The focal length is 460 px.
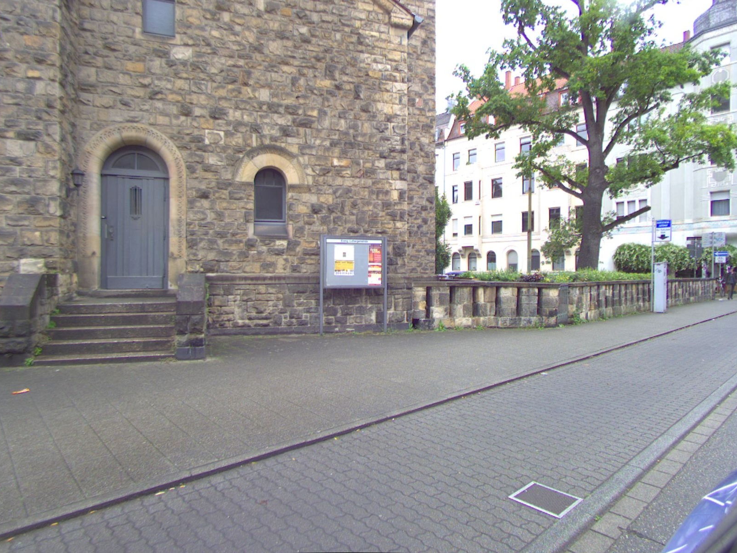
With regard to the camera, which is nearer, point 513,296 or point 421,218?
point 513,296

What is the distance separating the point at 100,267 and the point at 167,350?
2998 millimetres

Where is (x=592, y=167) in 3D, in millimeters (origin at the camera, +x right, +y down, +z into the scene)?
(12367, -5832, 25715)

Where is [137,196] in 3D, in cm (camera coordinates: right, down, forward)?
(-449, -150, 869)

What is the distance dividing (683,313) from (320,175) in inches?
524

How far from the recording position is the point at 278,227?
9.51 metres

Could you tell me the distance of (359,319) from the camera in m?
9.84

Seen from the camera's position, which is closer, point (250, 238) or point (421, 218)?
point (250, 238)

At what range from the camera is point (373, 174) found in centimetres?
1005

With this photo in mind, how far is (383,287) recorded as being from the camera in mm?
9973

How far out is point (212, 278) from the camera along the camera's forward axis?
8860mm

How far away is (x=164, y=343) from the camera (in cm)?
682

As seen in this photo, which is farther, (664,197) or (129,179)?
(664,197)

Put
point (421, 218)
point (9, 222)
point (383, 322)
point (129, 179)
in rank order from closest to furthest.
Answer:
point (9, 222) → point (129, 179) → point (383, 322) → point (421, 218)

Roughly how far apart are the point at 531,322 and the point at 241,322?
6863 mm

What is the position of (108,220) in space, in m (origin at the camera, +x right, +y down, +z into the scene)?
(-4.98, -1.04, 8.56)

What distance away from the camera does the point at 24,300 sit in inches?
238

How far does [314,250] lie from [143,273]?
3407mm

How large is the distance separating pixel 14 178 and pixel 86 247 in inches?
64.5

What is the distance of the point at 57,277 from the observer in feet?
23.5

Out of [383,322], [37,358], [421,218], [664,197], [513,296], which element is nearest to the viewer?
[37,358]

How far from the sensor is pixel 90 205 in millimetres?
8267

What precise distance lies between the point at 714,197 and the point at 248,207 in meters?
37.6
